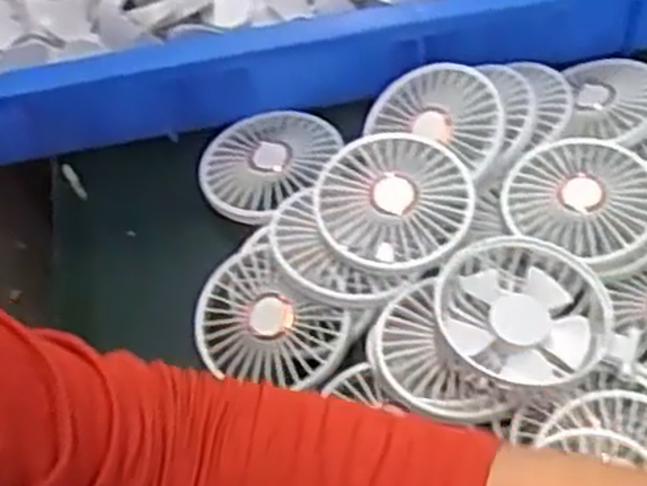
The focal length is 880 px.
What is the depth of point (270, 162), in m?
0.544
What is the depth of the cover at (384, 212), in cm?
49.6
